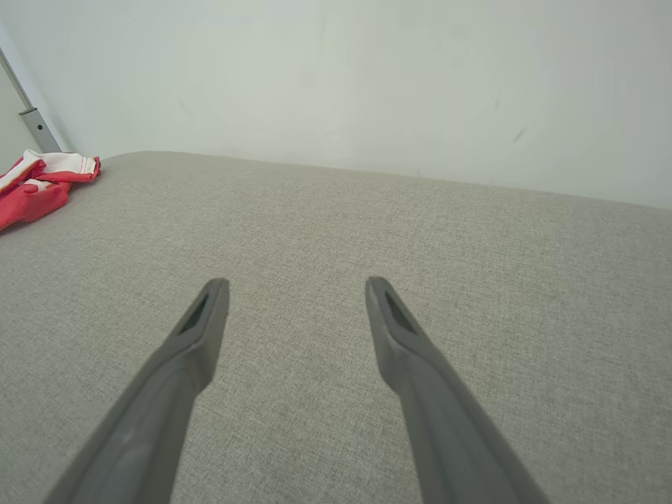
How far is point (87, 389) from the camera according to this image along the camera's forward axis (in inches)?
7.26

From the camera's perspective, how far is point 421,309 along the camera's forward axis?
0.21 metres

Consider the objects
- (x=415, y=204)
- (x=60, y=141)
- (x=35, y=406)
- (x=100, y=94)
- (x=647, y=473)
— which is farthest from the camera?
(x=60, y=141)

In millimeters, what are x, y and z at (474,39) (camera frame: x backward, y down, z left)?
(-389, -238, -156)

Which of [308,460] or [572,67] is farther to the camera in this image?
[572,67]

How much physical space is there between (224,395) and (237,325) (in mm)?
43

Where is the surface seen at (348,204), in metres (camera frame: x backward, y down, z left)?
(-0.312, -0.043, -0.012)

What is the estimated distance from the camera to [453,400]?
69 mm

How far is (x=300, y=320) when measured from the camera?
20.6cm

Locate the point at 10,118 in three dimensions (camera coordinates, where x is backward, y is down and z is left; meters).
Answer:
(-0.746, -0.327, 0.793)

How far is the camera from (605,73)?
1.187 feet

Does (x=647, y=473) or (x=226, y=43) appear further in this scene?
(x=226, y=43)

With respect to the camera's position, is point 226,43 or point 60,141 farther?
point 60,141

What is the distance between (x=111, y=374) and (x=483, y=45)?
468 mm

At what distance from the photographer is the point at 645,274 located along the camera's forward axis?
0.731 ft

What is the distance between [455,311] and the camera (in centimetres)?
20.5

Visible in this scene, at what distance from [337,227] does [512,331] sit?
0.467 feet

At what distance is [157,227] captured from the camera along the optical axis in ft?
1.00

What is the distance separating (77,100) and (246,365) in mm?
888

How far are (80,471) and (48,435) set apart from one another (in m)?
0.18

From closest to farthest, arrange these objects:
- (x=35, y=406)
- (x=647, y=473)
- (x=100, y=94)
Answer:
(x=647, y=473)
(x=35, y=406)
(x=100, y=94)

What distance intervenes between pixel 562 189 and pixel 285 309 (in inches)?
16.03

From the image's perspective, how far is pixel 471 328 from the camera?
0.640 ft
